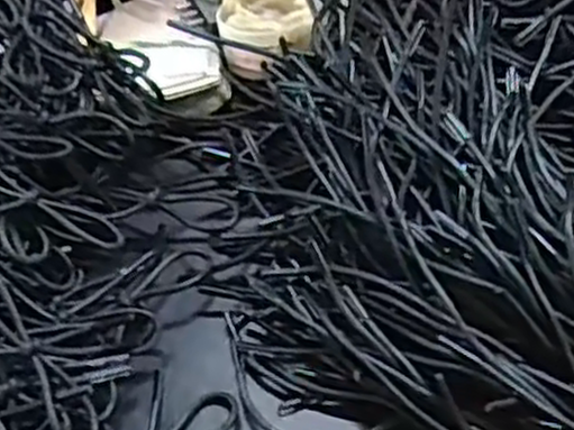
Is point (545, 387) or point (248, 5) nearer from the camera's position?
point (545, 387)

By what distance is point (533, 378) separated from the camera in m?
0.274

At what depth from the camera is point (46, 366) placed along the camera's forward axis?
0.951 ft

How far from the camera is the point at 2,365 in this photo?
29.3cm

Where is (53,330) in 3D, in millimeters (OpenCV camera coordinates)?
(-83, 41, 312)

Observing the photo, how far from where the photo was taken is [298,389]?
1.018 ft

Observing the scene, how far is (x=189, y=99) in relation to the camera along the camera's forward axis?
0.401 meters

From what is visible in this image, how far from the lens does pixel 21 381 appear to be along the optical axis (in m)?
0.291

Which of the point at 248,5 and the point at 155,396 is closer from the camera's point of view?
the point at 155,396

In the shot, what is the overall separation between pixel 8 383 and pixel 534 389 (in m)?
0.170

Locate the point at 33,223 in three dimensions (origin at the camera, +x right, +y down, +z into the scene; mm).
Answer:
(-97, 4, 338)

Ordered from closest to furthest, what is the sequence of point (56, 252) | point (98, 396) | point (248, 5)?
point (98, 396) → point (56, 252) → point (248, 5)

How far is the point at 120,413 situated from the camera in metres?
0.309

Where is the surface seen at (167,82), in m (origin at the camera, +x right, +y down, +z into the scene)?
(-0.053, -0.059, 0.396)

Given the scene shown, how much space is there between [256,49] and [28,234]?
5.11 inches

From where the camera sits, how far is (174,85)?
0.394 meters

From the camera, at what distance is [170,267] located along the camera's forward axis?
1.150ft

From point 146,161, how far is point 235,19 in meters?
0.077

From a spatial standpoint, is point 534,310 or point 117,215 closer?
point 534,310

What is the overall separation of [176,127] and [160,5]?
7.6 cm

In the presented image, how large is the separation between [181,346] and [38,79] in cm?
13.5

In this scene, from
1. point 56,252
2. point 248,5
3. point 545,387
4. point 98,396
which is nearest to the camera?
point 545,387
